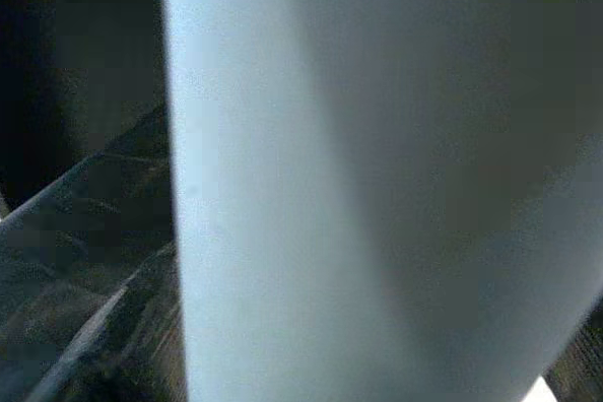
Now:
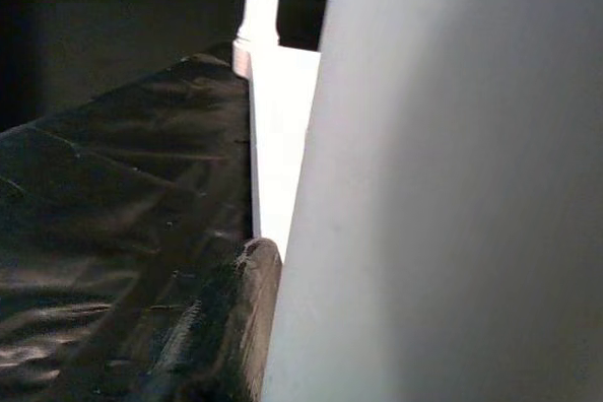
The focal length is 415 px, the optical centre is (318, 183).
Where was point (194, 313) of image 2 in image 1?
on the gripper
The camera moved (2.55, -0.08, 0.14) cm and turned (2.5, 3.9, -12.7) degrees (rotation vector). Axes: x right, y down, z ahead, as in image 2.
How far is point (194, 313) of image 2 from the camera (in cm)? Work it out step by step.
In image 1: it moves with the camera, so can't triangulate
Depth ~ 6.7 cm
